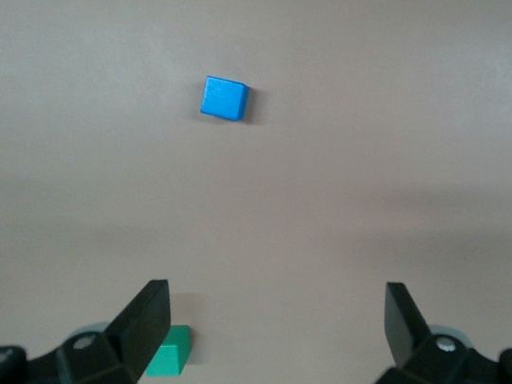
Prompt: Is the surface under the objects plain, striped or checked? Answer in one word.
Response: Plain

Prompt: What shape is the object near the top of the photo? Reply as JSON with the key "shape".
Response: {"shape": "cube"}

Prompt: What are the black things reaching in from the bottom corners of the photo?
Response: They are the fingers of the robot's gripper.

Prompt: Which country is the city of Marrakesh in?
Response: Marrakesh is in Morocco.

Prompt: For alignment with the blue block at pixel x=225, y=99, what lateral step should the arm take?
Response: Just about 9.0 cm to the left.

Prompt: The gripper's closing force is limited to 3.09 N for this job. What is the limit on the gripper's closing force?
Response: The gripper's closing force is limited to 3.09 N.

